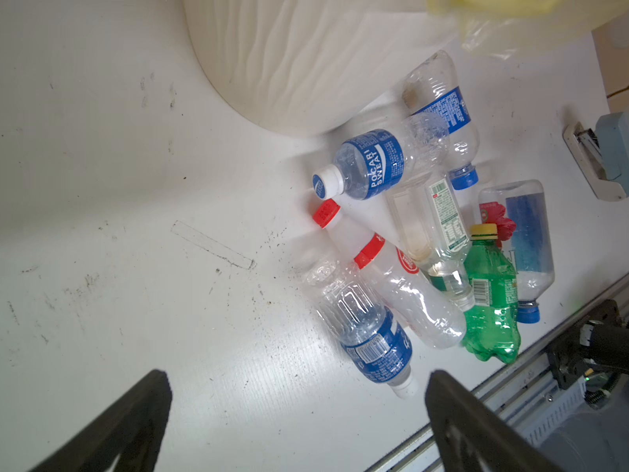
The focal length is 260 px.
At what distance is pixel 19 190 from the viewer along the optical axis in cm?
20.3

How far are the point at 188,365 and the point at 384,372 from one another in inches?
7.44

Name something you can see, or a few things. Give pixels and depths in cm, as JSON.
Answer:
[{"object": "white-capped bottle", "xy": [372, 164], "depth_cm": 25.9}, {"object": "green bottle", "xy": [490, 302], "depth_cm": 33.2}]

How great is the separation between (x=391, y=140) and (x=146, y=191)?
0.244 m

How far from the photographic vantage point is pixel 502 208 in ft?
1.169

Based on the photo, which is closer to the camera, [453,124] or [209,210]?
[209,210]

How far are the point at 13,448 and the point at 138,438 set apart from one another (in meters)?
0.241

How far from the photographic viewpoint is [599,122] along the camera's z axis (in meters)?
0.452

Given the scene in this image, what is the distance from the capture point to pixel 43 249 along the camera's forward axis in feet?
0.682

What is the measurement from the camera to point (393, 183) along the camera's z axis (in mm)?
283

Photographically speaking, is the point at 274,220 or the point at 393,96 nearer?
the point at 274,220

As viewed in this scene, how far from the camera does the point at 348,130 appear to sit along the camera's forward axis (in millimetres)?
324

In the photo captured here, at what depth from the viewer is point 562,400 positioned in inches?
17.31

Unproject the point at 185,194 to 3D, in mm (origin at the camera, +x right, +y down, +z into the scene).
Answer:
(-127, -38, 251)

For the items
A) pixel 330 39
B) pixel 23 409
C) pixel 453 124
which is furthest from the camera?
pixel 453 124

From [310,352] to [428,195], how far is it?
205 mm

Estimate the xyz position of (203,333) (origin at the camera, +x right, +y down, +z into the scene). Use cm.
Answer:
(-10.9, 8.9, 25.2)

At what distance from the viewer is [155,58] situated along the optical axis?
0.809ft
